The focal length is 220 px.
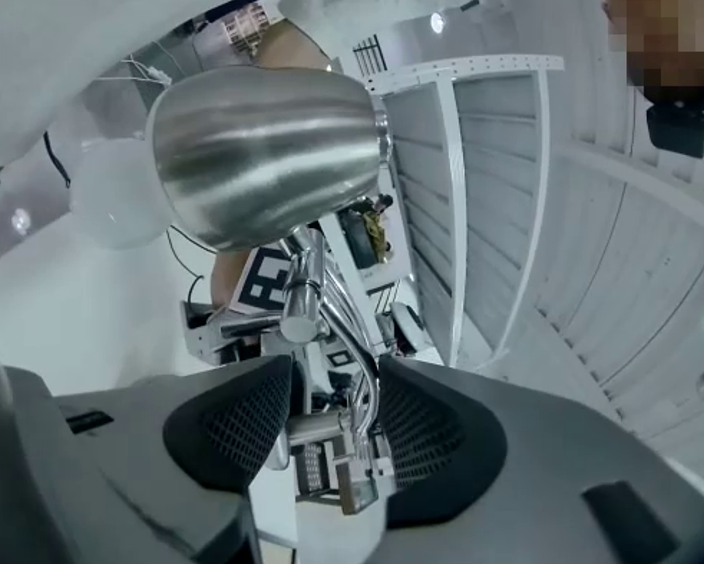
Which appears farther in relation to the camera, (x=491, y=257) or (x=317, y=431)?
(x=491, y=257)

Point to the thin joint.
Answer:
[296, 320]

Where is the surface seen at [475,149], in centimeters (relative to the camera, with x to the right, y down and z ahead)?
(67.1, -67.2, 93.5)

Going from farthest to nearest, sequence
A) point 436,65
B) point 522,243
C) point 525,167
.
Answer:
point 522,243 → point 525,167 → point 436,65

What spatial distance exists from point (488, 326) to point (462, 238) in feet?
3.925

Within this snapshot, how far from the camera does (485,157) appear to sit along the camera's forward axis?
0.900 m

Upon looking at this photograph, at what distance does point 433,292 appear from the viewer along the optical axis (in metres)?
1.300

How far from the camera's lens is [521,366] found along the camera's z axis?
2.889 m

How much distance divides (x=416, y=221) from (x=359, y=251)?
38.1 centimetres

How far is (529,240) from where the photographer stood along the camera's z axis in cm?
86.0

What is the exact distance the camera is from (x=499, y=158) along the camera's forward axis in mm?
813

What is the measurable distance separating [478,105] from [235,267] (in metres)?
1.209

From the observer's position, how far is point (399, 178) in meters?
1.099

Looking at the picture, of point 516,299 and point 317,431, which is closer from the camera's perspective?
point 317,431

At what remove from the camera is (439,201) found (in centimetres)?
79.3

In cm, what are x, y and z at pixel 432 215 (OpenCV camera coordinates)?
(36.8, -29.1, 92.2)

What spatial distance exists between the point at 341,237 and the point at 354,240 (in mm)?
424

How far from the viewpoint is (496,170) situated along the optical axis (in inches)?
34.25
